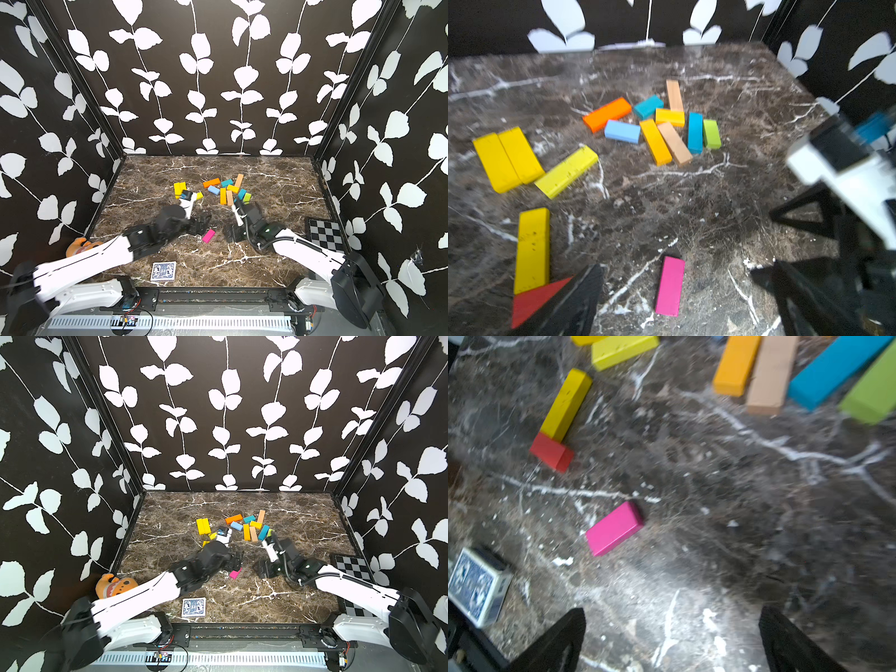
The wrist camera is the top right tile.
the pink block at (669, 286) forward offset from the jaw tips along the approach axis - 3.5in
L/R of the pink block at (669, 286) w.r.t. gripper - left
